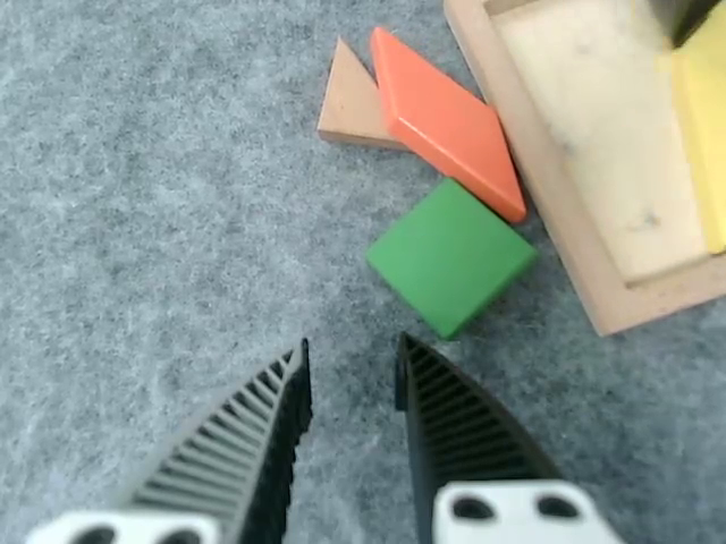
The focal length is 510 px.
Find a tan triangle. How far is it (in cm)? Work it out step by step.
Position in the image: (349, 104)
Opposite edges: (319, 117), (378, 91)
Span in the image = √((378 − 319)² + (117 − 91)²) = 64 px
Physical span ≈ 2.0 cm
Depth = focal length × physical span / span in the image = 510 × 2.0 / 64 = 15.9 cm
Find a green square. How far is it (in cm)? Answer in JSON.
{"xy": [453, 256], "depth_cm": 13.6}
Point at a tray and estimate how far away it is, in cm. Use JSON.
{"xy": [539, 183], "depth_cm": 14.2}
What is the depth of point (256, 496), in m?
0.082
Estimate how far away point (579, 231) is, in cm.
13.9
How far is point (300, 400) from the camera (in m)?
0.115
